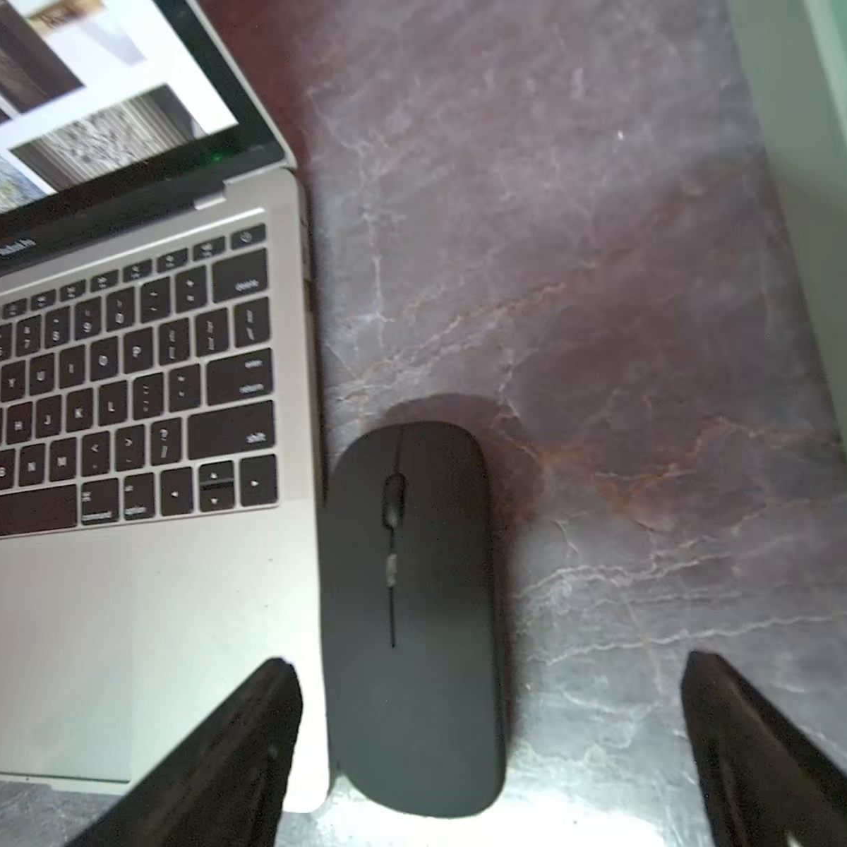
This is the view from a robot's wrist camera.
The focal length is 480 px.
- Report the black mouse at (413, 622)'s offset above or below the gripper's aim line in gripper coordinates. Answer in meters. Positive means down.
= 0.034
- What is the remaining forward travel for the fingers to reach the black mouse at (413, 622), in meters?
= 0.044
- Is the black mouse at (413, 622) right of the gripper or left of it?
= left
